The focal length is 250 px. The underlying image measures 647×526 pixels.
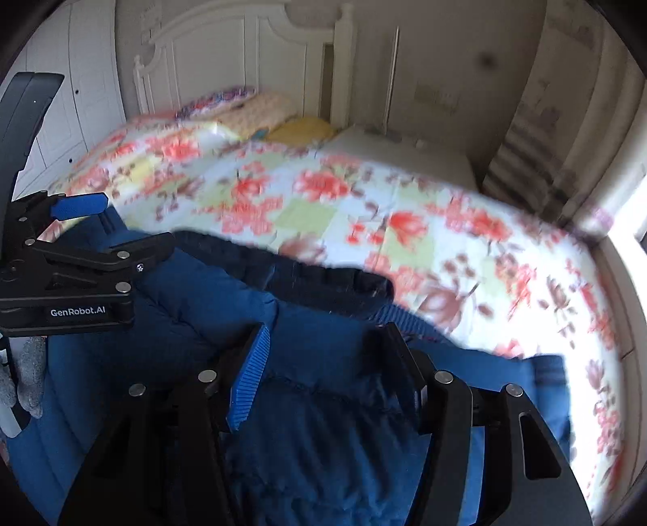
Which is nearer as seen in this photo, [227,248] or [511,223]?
[227,248]

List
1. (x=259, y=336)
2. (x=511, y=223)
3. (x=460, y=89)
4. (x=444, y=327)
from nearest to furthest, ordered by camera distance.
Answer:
(x=259, y=336)
(x=444, y=327)
(x=511, y=223)
(x=460, y=89)

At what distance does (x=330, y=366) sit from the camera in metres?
0.105

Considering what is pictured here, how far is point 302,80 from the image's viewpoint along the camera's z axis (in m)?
0.844

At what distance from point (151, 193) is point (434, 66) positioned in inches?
39.53

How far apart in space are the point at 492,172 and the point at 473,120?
0.313 metres

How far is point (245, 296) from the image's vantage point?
117 millimetres

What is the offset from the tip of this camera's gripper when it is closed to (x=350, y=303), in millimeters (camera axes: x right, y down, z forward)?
(15, -14, 27)

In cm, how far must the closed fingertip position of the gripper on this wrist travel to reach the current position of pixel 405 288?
11.3

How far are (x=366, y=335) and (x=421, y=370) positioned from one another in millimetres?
40

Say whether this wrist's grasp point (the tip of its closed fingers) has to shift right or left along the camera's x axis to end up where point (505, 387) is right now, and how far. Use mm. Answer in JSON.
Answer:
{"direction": "right", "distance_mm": 57}

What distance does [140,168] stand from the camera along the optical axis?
323 millimetres

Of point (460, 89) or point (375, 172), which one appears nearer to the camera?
point (375, 172)

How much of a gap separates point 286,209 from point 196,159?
244mm

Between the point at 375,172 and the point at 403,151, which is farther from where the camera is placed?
the point at 403,151

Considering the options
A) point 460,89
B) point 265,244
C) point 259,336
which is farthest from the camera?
point 460,89

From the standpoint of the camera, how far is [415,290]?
213mm

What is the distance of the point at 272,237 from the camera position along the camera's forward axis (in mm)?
248

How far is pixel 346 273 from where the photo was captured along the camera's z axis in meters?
0.192

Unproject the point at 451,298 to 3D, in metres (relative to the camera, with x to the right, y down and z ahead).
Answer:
(0.117, 0.028, 0.208)

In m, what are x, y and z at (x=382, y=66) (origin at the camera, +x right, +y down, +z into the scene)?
(0.228, -0.790, 0.725)

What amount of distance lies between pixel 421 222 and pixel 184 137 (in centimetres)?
45.4

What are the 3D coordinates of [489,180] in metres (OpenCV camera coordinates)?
(0.532, -0.284, 0.641)

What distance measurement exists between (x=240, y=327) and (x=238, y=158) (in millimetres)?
353

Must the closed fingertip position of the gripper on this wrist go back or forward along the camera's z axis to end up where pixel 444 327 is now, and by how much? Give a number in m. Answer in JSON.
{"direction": "forward", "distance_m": 0.060}

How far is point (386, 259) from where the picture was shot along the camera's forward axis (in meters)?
0.235

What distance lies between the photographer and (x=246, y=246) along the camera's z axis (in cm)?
20.9
